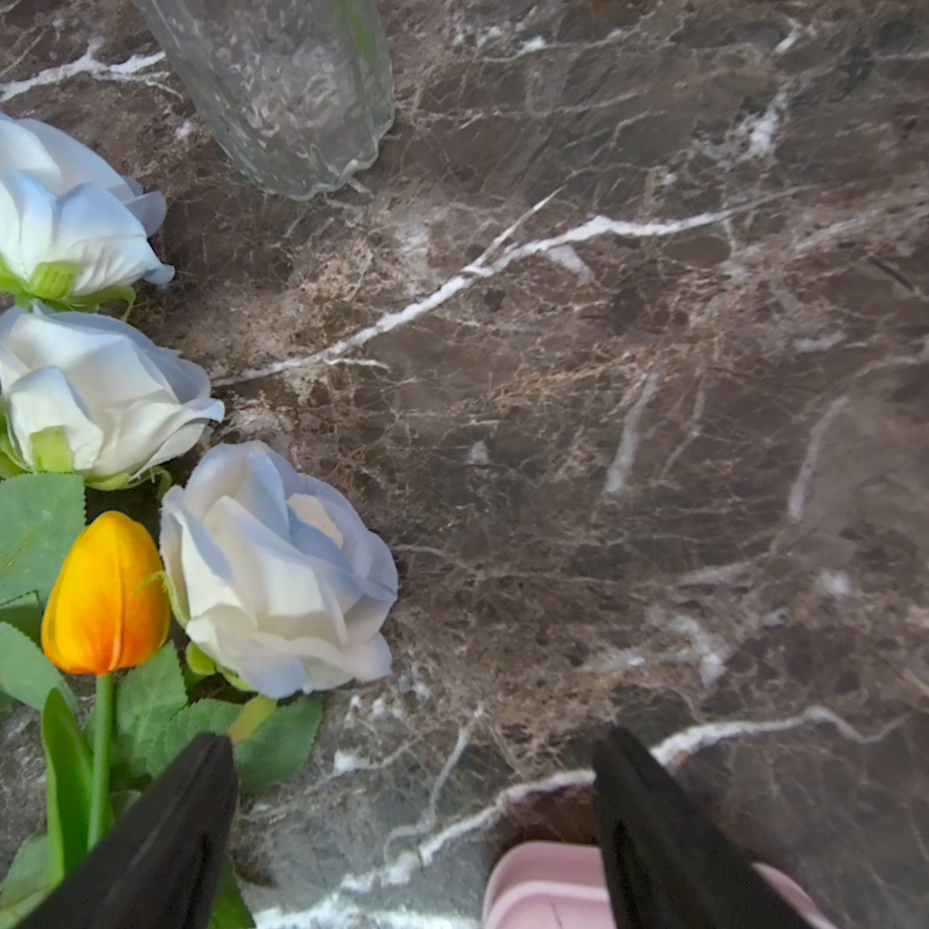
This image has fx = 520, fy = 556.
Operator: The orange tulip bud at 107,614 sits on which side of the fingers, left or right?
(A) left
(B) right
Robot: (A)
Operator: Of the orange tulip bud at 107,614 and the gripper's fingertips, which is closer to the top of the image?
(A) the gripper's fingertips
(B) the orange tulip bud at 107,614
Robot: (B)
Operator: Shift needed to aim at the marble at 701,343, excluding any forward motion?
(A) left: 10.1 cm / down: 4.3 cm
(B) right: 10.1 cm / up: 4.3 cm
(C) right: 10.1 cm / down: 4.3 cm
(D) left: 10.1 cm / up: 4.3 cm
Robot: (B)
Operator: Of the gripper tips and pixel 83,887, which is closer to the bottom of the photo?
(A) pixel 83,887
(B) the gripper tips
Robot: (A)
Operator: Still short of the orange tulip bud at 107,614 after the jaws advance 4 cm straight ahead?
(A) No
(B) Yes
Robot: (B)
